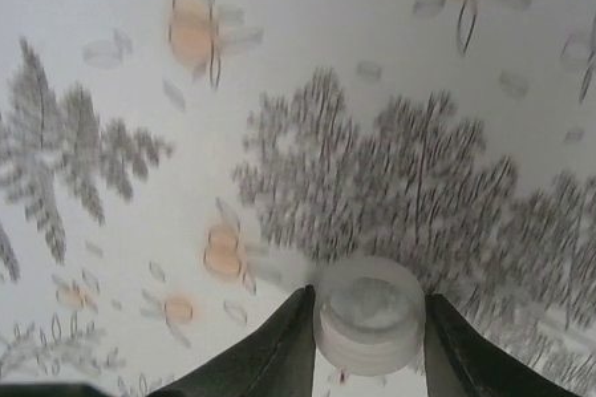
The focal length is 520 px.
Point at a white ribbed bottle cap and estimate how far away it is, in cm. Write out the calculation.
Pixel: (369, 300)
Edges: (369, 256), (369, 375)
Size in the image = 375 - 256 = 119 px
Actual size ≈ 3.3 cm
Distance from the camera = focal length · actual size / size in the image = 520 · 3.3 / 119 = 14.4 cm
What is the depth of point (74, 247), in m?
0.149
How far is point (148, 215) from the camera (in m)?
0.142
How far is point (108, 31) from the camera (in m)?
0.119
